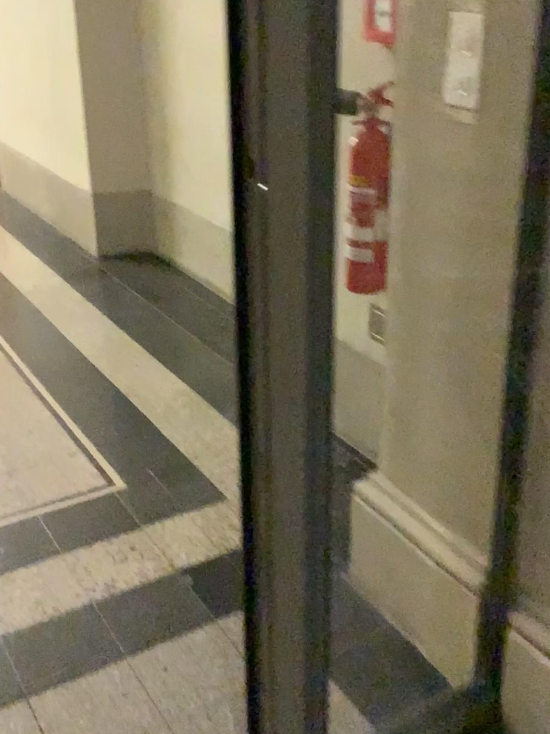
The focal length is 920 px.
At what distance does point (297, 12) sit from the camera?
89 centimetres

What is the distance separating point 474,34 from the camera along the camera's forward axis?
1.42 metres

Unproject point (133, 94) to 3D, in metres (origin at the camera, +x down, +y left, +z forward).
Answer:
(-1.22, 0.63, 4.06)

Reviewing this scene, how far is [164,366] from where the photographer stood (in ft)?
10.5

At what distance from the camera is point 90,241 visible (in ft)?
14.6

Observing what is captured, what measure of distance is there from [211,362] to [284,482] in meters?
2.10

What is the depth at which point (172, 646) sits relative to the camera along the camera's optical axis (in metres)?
1.92

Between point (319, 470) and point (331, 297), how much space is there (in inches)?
8.4

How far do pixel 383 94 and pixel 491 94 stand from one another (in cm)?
76

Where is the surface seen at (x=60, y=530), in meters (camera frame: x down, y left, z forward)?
(0.40, 0.53, 2.31)

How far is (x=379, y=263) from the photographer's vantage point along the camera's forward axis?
226cm

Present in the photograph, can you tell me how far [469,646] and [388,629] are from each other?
0.92ft

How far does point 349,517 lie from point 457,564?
0.31 meters

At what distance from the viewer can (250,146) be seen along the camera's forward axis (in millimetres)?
1093

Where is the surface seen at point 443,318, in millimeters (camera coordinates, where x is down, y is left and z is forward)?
(-87, -308, 1663)

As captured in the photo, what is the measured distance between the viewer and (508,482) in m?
1.61

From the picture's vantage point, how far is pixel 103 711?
1.76 m

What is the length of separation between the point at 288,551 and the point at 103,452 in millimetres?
1566
